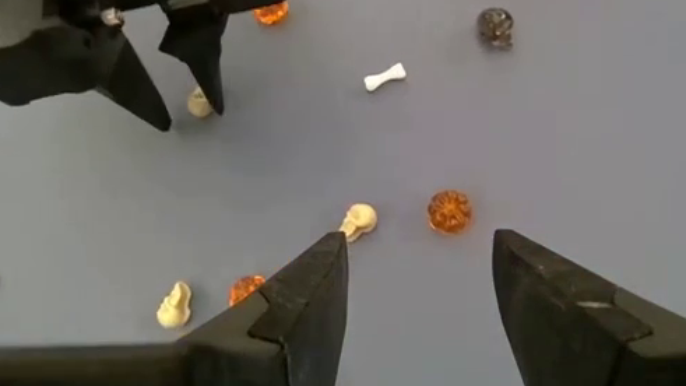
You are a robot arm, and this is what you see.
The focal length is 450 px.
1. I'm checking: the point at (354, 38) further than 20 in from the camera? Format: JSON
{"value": false}
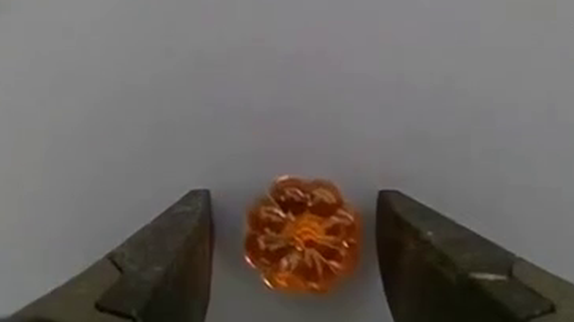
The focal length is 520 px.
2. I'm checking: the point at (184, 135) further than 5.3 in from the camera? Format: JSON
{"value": false}
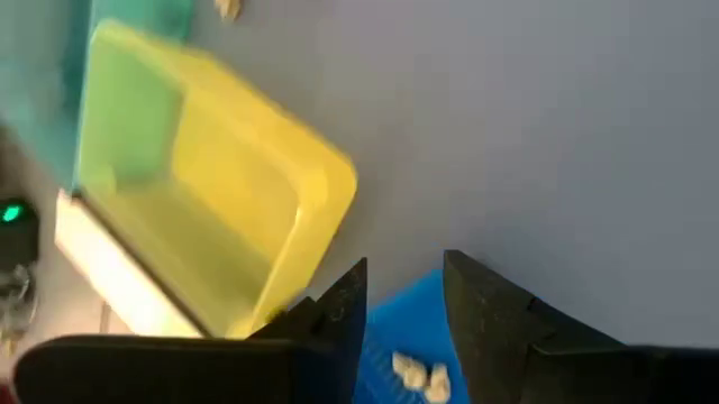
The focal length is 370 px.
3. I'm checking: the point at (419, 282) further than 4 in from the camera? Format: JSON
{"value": true}
